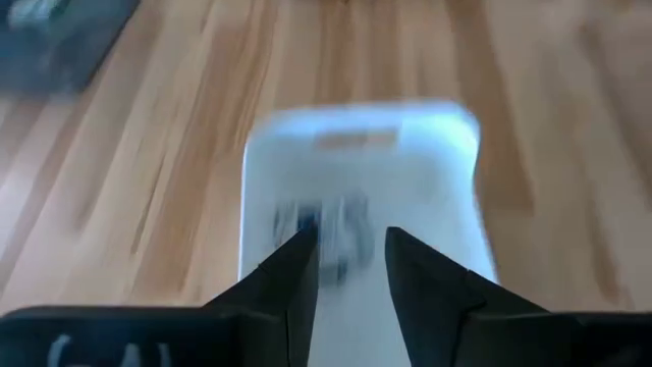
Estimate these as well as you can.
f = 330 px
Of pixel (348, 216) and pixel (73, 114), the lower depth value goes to pixel (348, 216).
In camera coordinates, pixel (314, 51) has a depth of 0.325 m.
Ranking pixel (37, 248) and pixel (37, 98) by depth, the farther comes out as pixel (37, 98).
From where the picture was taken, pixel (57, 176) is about 0.272 m away.
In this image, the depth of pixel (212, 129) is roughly 0.288 m.
